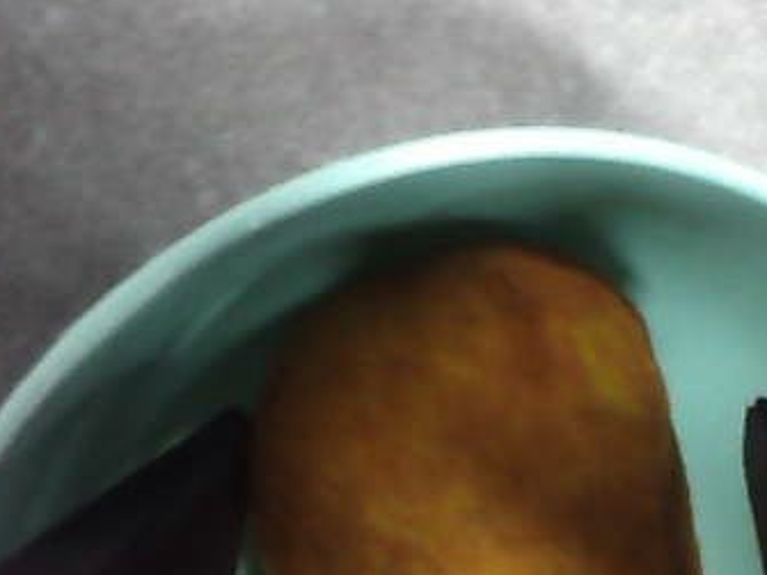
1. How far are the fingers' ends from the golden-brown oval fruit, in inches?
roughly 0.7 inches
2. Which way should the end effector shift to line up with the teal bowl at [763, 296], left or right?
right
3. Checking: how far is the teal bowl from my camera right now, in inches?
roughly 5.1 inches
